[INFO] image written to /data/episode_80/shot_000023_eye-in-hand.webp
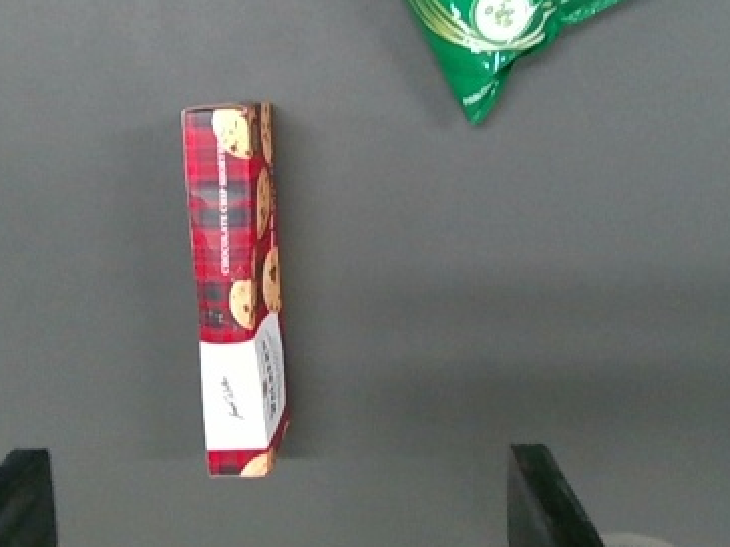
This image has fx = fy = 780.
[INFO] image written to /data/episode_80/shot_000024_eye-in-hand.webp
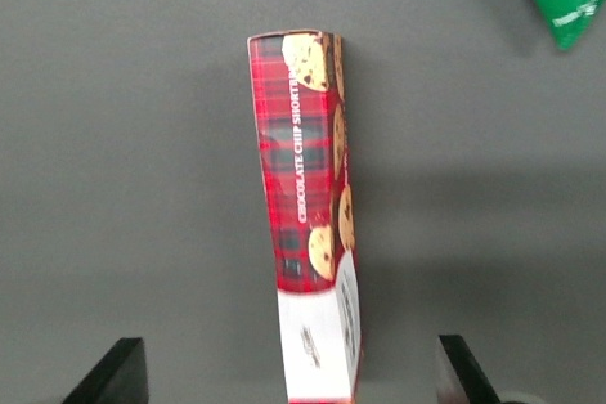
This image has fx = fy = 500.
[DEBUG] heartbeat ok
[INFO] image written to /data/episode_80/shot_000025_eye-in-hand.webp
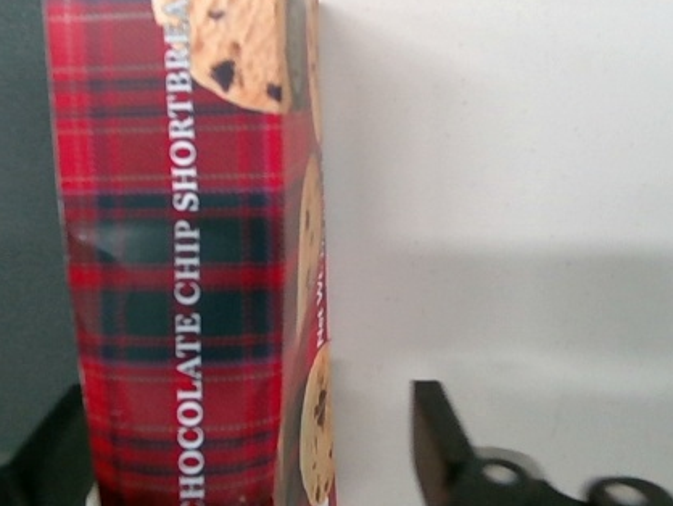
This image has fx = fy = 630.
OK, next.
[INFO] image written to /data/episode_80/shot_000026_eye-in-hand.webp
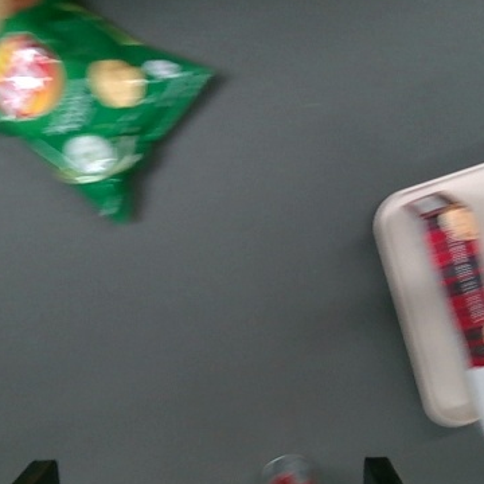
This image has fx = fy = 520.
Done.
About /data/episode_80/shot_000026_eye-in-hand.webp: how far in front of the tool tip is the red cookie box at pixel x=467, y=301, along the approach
26.2 cm
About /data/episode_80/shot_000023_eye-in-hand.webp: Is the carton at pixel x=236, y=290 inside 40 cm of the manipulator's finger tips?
yes
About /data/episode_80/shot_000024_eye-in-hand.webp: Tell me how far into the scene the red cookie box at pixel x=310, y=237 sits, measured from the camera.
27.9 cm
